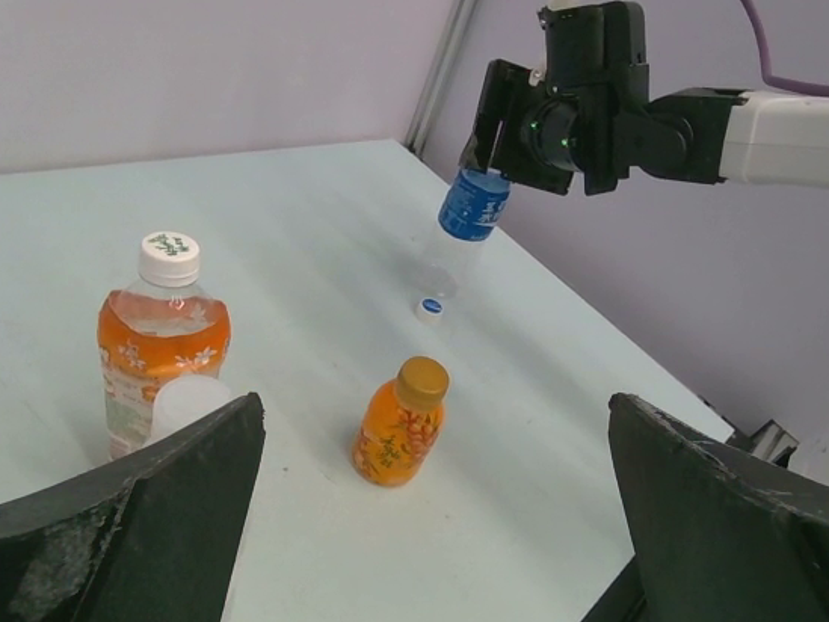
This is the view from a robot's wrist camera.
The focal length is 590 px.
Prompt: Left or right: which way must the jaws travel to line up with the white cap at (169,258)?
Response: Left.

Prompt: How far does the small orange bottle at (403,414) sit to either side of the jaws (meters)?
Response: 0.027 meters to the left.

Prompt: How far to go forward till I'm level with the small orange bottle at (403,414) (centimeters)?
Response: 16.7 centimeters.

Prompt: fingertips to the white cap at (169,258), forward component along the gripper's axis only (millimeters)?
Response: 145 millimeters.

